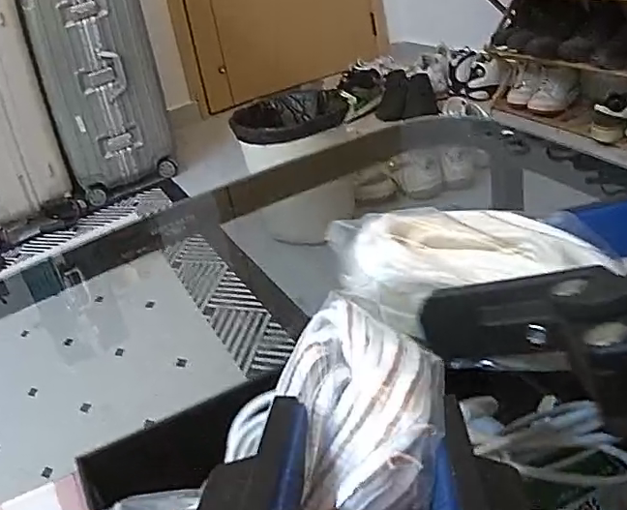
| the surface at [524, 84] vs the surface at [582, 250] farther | the surface at [524, 84] |
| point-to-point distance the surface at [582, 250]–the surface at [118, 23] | 164.0cm |
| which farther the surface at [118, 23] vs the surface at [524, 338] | the surface at [118, 23] |
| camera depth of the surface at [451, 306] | 16.1cm |
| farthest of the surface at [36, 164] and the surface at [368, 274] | the surface at [36, 164] |
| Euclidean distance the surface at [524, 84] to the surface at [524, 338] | 175.1cm |
